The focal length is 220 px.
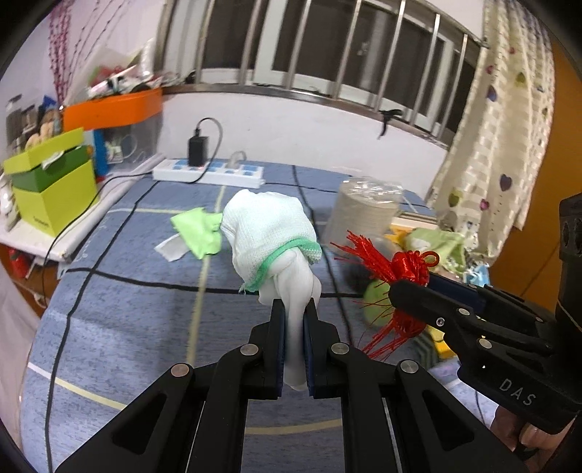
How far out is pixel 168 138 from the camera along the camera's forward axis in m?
0.582

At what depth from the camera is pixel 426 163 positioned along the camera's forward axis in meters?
0.678

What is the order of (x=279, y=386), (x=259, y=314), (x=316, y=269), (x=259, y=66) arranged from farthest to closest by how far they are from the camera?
(x=259, y=66) → (x=316, y=269) → (x=259, y=314) → (x=279, y=386)

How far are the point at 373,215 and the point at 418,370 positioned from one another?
0.248m

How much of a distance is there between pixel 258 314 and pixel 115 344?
16.6 centimetres

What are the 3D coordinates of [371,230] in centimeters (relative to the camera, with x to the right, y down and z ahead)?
(11.4, -2.3, 29.9)

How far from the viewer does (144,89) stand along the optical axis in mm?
348

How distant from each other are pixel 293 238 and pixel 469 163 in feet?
2.641

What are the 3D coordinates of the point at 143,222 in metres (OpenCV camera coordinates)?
(-0.246, -0.041, 0.314)

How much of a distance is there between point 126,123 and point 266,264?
534 millimetres

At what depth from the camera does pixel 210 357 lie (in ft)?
0.622

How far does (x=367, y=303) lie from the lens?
25.0 cm

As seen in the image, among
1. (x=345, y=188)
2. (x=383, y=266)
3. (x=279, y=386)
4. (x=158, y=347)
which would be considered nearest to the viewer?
(x=279, y=386)

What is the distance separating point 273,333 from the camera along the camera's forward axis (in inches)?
3.54

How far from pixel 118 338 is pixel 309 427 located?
0.207 metres

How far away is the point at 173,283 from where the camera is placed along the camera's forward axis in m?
0.244

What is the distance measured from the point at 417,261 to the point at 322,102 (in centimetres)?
61.5

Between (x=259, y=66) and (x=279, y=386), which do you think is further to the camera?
(x=259, y=66)

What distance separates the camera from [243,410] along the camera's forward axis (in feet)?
0.181

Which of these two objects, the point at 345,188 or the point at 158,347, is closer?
the point at 158,347

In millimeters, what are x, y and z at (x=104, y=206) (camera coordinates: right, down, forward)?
(-387, -85, 340)

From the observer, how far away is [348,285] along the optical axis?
0.978 ft

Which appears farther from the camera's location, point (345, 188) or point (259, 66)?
point (259, 66)
